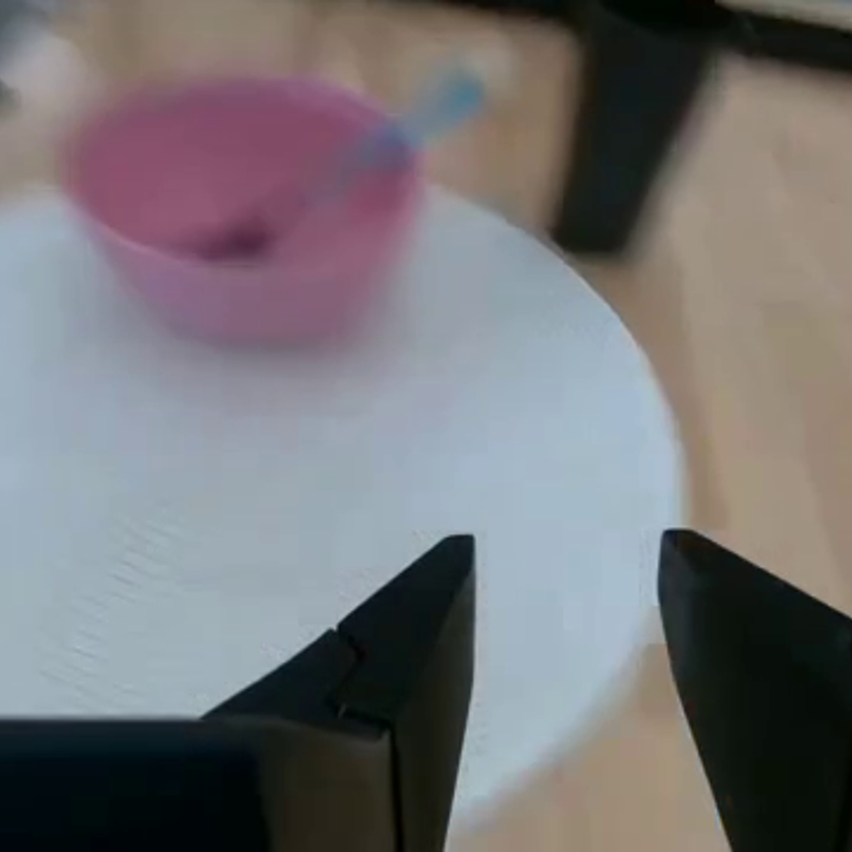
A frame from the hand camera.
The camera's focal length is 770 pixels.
[request] Which way, right or left, is the wrong direction to pan the camera to centre the black cup near <659, 50>?
A. right
B. left
[reply] B.
[request] Say the bowl near <185, 157> is blown leftward. Does it drift toward the edge or the middle of the image?
A. the edge
B. the middle
[reply] A.
